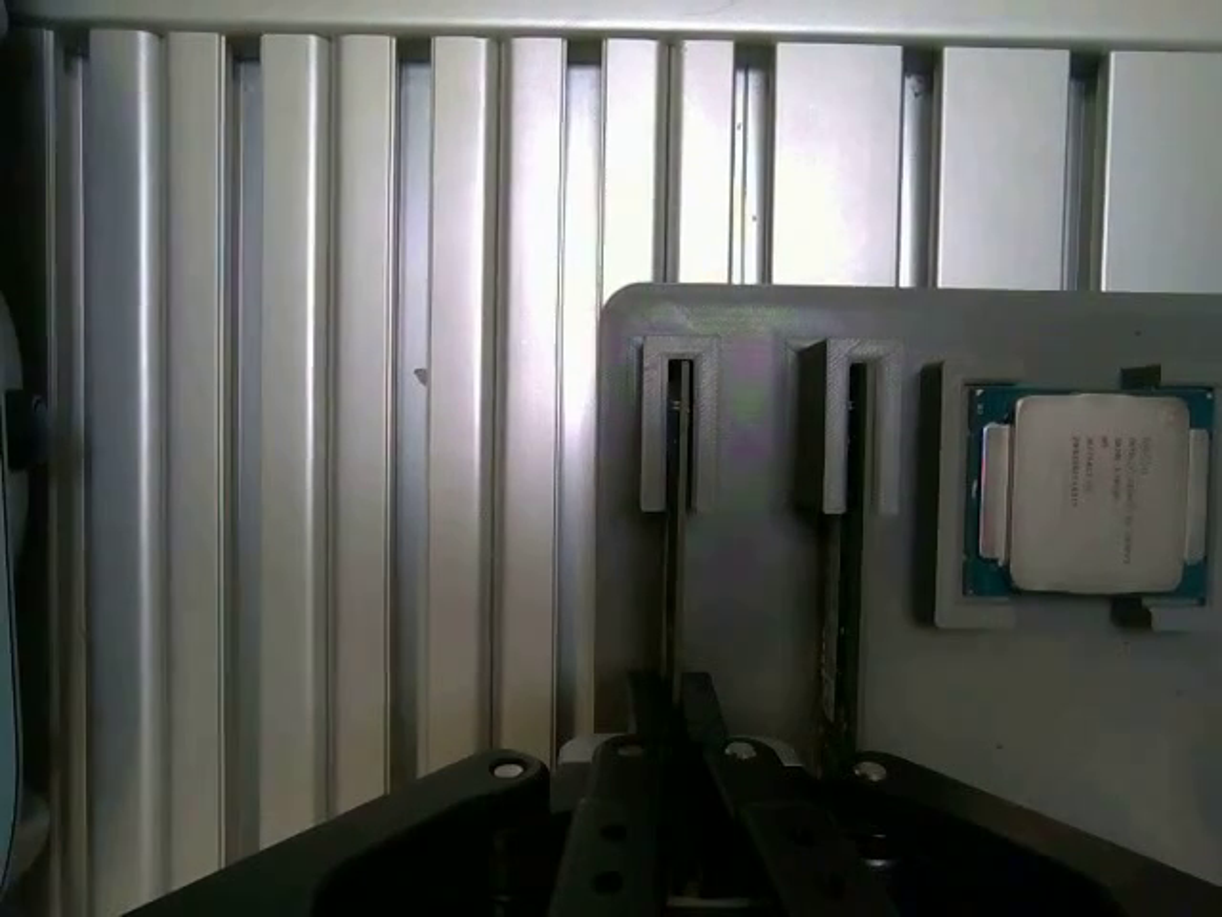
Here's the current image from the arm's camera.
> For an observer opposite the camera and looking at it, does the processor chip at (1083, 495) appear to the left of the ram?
yes
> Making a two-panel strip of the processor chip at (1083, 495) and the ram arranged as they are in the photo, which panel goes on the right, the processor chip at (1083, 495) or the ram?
the processor chip
